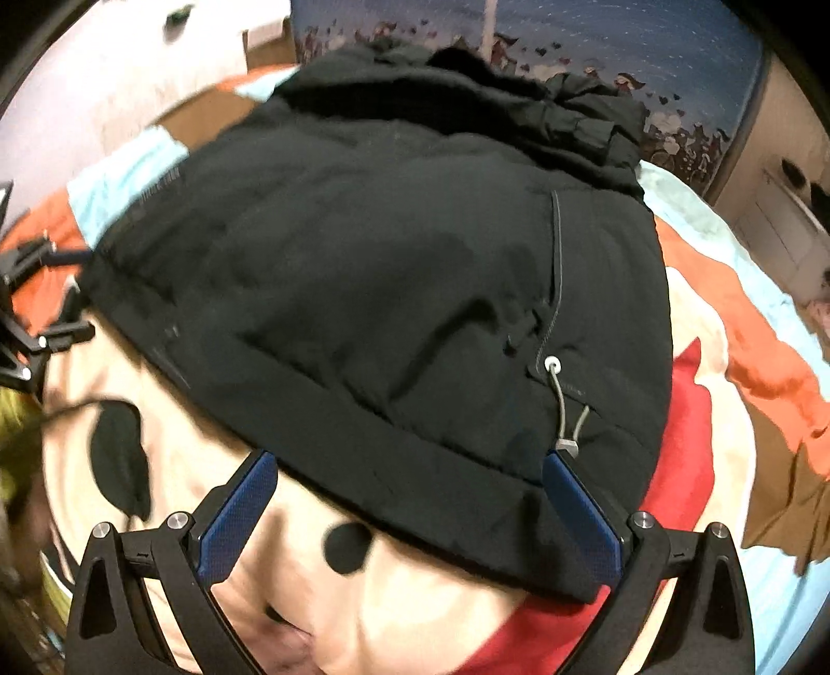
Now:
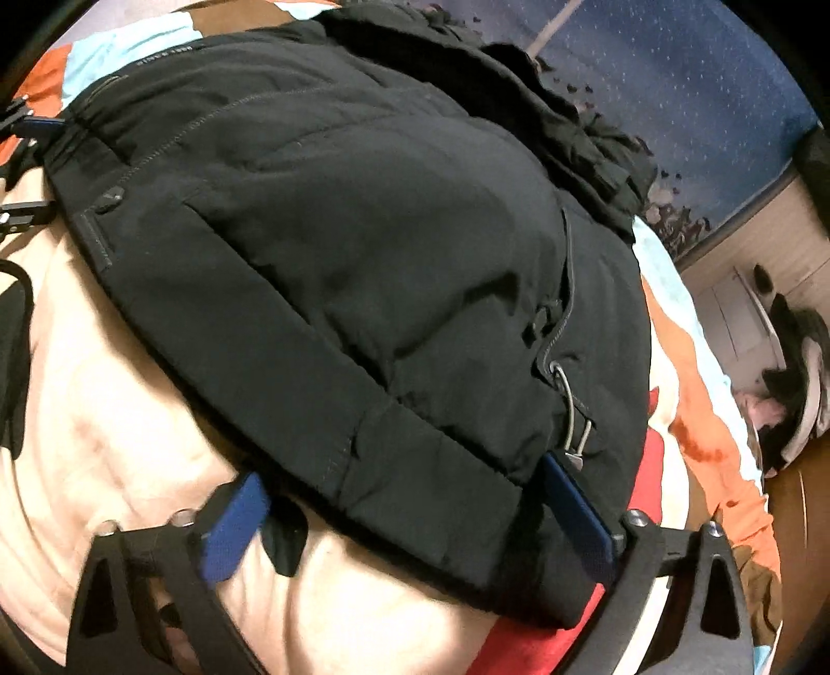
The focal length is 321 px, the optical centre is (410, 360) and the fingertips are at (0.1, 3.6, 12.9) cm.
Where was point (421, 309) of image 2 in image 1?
[404, 357]
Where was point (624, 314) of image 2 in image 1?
[630, 283]
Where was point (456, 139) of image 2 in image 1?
[417, 188]
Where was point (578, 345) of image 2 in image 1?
[576, 333]
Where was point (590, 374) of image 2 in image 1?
[593, 358]
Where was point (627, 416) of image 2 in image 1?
[641, 387]
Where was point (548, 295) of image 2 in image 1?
[534, 297]
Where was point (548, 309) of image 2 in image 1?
[534, 311]
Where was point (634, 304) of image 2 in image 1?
[642, 268]
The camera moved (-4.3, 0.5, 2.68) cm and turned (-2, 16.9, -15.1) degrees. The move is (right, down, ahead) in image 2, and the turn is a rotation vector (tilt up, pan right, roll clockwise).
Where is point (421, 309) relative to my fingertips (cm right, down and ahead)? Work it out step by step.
In image 1: (404, 357)
Lens distortion: small
Corrected for the turn = (404, 357) rotated by (2, -16.9, 15.1) degrees = (310, 331)
Disparity in x = 310 - 421 = -111 px
Pixels from centre = 310 - 410 = -100 px
Depth = (focal length * move right - pixels from centre * move ahead) / disparity = (321 * (-4.3) - (-100) * 2.68) / (-111) = (-1380.3 - (-268)) / (-111) = -1112.3 / (-111) = 10.0 cm
Right of the camera = (x - centre x) * depth / focal length = (421 - 410) * 10.0 / 321 = 0.3 cm
Down from the camera = (y - centre y) * depth / focal length = (309 - 360) * 10.0 / 321 = -1.6 cm
From the fingertips = (right, down, depth) - fingertips = (0.3, -1.6, 10.0) - (0.1, 3.6, 12.9) = (0.2, -5.2, -2.9) cm
Between the fingers? no
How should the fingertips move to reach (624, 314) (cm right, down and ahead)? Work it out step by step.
In image 1: (630, 283)
Lens distortion: large, but it has little effect on this depth
Corrected for the turn = (630, 283) rotated by (2, -16.9, 15.1) degrees = (524, 324)
Disparity in x = 524 - 624 = -100 px
Pixels from centre = 524 - 410 = 114 px
Depth = (focal length * move right - pixels from centre * move ahead) / disparity = (321 * (-4.3) - 114 * 2.68) / (-100) = (-1380.3 - 305.52) / (-100) = -1685.82 / (-100) = 16.9 cm
Right of the camera: about 13.6 cm
Down from the camera: about -3.0 cm
From the fingertips = (right, down, depth) - fingertips = (13.6, -3.0, 16.9) - (0.1, 3.6, 12.9) = (13.5, -6.6, 4.0) cm
Between the fingers? no
